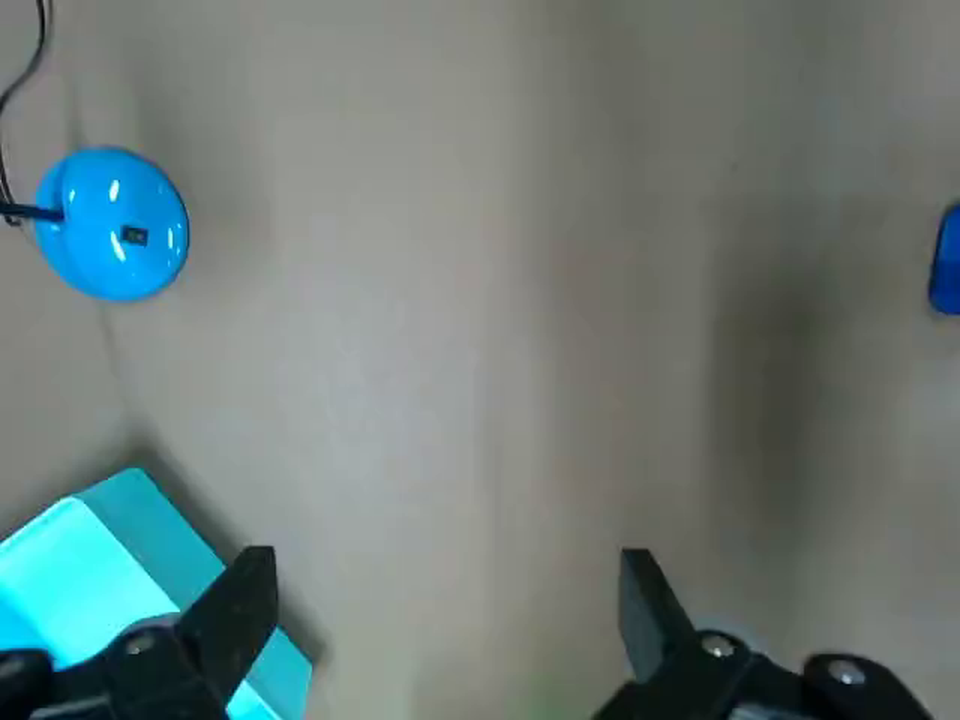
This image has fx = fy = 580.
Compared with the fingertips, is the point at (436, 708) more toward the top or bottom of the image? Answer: bottom
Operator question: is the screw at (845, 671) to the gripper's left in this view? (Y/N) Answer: N
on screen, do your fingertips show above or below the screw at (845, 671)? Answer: above
